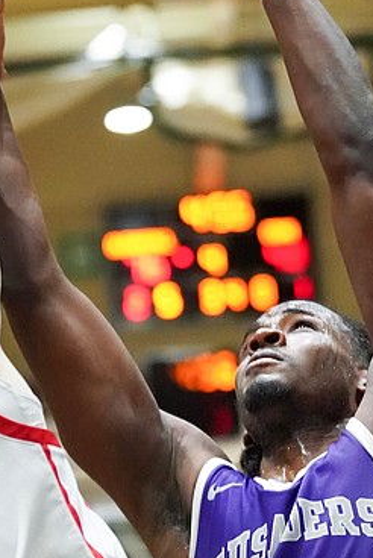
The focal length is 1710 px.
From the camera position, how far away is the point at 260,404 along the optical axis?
163 inches

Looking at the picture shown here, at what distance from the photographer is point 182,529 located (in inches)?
160

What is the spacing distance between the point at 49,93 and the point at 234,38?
1659mm

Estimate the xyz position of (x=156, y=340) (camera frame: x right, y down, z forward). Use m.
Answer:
(-0.30, 0.63, 17.61)

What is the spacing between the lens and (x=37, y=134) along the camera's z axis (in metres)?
18.5

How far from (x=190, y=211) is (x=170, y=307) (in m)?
0.94

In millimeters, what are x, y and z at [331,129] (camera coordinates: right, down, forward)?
(335, -344, 3991)

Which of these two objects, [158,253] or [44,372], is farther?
[158,253]

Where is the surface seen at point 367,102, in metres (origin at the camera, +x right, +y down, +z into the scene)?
(0.42, -0.41, 4.04)

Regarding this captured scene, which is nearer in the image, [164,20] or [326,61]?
[326,61]

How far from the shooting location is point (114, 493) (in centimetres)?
424

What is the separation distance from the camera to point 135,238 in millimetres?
14578

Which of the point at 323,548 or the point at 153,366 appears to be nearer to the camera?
the point at 323,548

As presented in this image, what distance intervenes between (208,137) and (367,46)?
147 centimetres

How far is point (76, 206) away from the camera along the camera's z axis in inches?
724

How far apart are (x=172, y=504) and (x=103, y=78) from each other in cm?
1190

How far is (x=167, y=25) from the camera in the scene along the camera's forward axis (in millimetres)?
14398

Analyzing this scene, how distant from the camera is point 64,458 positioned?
9.74 feet

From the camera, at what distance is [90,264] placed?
18012 mm

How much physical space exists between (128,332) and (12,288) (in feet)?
36.8

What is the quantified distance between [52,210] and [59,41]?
13.5ft
